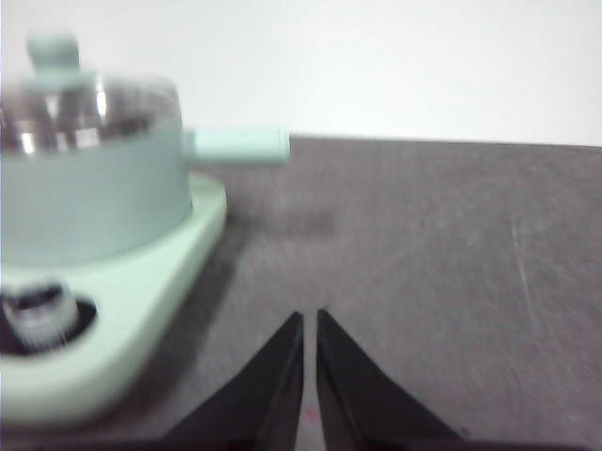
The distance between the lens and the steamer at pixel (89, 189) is 265 millimetres.
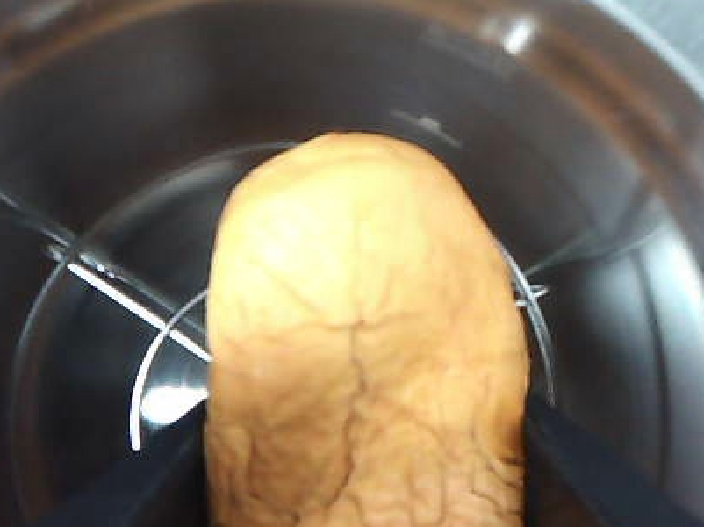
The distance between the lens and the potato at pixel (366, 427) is 101 millimetres.
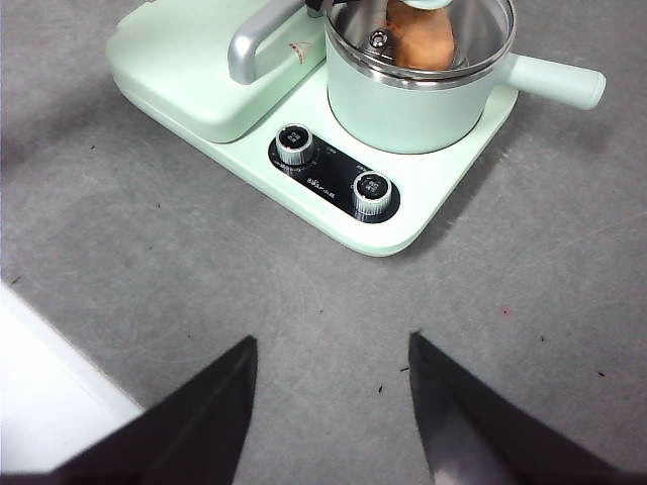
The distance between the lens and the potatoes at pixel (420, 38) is 369 millimetres.
